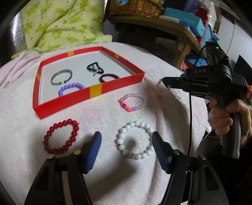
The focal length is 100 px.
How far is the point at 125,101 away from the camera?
0.641 ft

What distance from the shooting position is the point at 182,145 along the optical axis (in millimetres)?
160

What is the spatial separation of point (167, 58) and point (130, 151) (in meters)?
0.83

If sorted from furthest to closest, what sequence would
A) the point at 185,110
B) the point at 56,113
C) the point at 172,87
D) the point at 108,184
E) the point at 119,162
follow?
the point at 185,110, the point at 172,87, the point at 56,113, the point at 119,162, the point at 108,184

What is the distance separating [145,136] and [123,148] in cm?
4.4

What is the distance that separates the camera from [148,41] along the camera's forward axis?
0.78 metres

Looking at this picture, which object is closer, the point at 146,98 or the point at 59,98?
the point at 59,98

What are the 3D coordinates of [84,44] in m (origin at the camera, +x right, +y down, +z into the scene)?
(-0.267, -0.413, 0.485)

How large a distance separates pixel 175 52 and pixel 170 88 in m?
0.60

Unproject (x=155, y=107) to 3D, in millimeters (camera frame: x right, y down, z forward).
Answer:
(63, -2, 201)

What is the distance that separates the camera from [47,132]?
116mm

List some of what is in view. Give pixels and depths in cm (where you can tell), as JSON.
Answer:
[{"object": "pale pink bead bracelet", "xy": [161, 90]}, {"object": "white bracelet", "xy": [135, 140]}, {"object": "red tray", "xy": [94, 93], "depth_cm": 18.0}]

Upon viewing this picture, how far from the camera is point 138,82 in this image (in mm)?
252

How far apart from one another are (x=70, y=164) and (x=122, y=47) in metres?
0.60

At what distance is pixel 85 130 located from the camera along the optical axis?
0.14m

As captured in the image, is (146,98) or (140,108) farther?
(146,98)

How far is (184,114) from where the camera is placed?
0.698ft

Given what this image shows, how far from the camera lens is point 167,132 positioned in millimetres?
169
